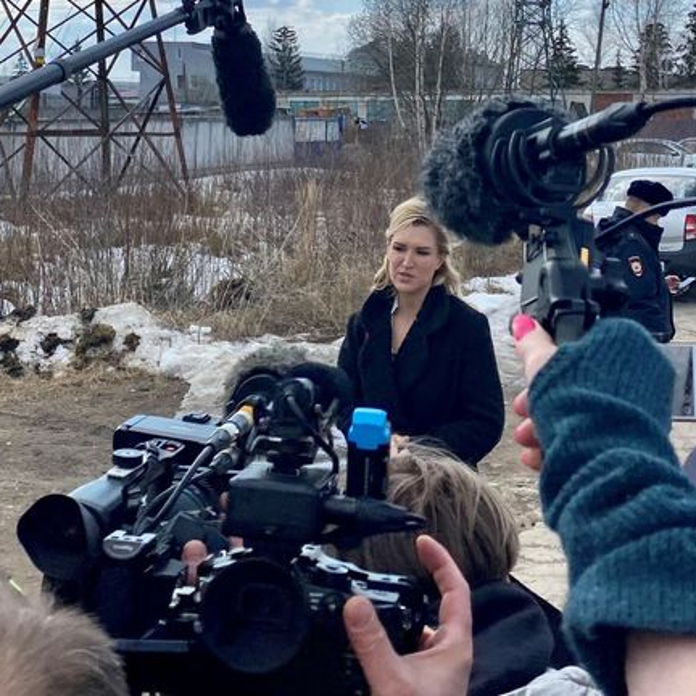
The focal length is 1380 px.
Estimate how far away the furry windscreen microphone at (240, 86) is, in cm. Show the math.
Opposite edges: (231, 24), (256, 135)
Actual size across the view ≈ 29.5 cm
Size in the image = √((256 − 231)² + (135 − 24)²) = 114 px
Distance = focal length × actual size ÷ size in the image = 1380 × 29.5 ÷ 114 = 357.1 cm
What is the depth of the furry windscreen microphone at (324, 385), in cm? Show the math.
Opposite edges: (301, 362), (349, 410)
Actual size across the view ≈ 11.8 cm
Size in the image = √((349 − 301)² + (410 − 362)²) = 68 px
Distance = focal length × actual size ÷ size in the image = 1380 × 11.8 ÷ 68 = 239.5 cm
